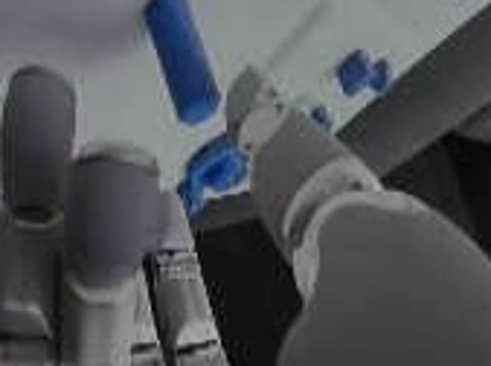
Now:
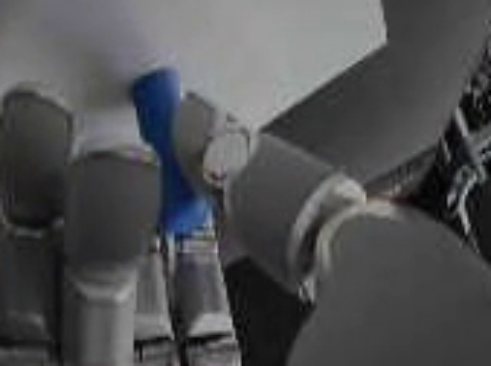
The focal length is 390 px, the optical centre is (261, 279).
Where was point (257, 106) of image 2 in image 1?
out of view
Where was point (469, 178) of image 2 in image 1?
out of view
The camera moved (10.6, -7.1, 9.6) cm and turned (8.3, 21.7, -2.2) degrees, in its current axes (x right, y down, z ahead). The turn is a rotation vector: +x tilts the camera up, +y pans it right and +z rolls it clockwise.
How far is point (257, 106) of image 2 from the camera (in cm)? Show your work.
Same point in image 1: out of view, so can't triangulate
Depth ~ 18.5 cm
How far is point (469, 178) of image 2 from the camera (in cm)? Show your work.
Same point in image 1: out of view, so can't triangulate
Depth ~ 101.8 cm
